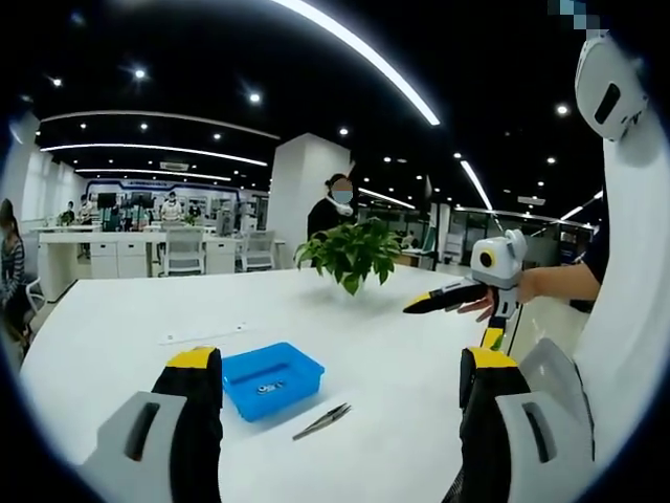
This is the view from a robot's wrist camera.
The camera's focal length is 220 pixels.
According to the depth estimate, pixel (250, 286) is 0.9 metres from the camera.
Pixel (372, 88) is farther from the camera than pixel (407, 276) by 0.8 metres.
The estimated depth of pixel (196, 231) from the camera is 2.1 metres.
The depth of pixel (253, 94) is 2.4 metres.
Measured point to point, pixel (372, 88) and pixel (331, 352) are 3.0 metres apart.
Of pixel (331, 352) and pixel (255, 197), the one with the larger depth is pixel (255, 197).
